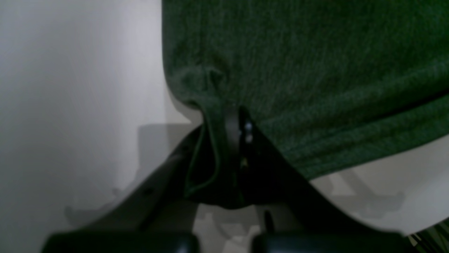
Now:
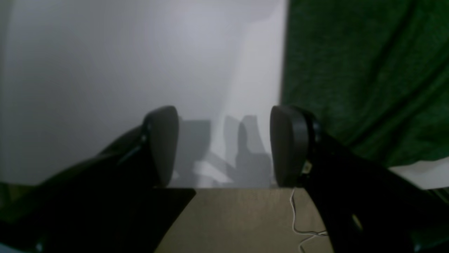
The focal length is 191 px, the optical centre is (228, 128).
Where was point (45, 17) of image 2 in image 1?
out of view
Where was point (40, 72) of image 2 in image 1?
out of view
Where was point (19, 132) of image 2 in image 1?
out of view
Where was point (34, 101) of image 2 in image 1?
out of view
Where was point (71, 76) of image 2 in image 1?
out of view
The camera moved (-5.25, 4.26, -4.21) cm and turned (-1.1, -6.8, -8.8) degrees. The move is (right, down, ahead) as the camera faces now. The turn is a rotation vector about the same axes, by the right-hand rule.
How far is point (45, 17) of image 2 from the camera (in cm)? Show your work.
In image 1: out of view, so can't triangulate
Depth by eye ≈ 18.9 cm
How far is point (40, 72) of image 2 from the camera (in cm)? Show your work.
In image 1: out of view, so can't triangulate
Depth by eye ≈ 21.6 cm
